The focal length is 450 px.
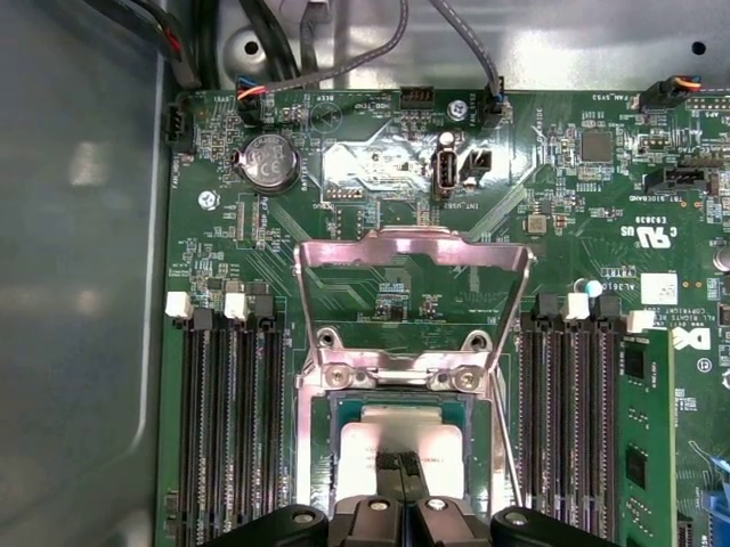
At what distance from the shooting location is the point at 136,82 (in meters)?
0.155

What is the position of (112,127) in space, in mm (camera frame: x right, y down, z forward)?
(-81, -48, 142)

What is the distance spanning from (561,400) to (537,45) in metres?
0.143

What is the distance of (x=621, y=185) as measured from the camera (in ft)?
0.548

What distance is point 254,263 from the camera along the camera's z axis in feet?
0.560

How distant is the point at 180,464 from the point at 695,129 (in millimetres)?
229

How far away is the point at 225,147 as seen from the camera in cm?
17.4

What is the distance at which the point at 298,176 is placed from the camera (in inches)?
6.75

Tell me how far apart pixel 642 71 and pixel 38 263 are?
224mm

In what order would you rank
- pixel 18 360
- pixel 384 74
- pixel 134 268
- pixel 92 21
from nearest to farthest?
pixel 18 360, pixel 92 21, pixel 134 268, pixel 384 74

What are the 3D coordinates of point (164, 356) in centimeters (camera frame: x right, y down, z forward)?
(-7.5, 2.9, 16.7)

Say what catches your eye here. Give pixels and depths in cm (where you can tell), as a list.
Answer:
- cpu cover (411,239)
- green motherboard (376,171): 17.1 cm

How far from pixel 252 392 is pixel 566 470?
4.56 inches

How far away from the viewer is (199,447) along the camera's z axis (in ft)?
0.543

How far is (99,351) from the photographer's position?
138 millimetres

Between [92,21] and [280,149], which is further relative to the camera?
[280,149]

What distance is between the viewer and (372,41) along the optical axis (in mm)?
188

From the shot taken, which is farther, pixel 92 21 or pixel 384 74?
pixel 384 74
